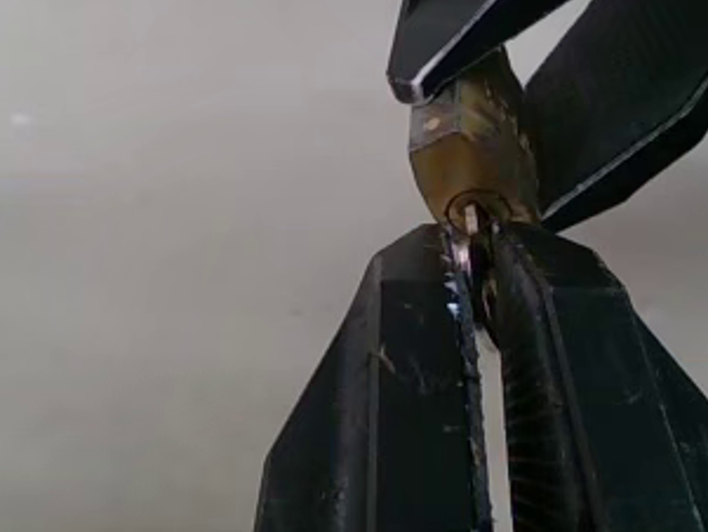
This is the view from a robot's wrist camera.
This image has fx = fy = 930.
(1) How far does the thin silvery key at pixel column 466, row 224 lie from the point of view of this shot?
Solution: 0.10 meters
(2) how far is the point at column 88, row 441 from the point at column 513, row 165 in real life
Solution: 0.12 meters
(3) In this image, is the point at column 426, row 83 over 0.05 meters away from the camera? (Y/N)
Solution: Y
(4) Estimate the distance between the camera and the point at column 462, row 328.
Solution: 0.08 meters
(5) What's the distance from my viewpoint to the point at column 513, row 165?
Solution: 0.10 meters
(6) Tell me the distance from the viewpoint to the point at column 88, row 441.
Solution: 0.19 meters
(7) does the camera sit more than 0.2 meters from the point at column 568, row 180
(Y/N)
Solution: N
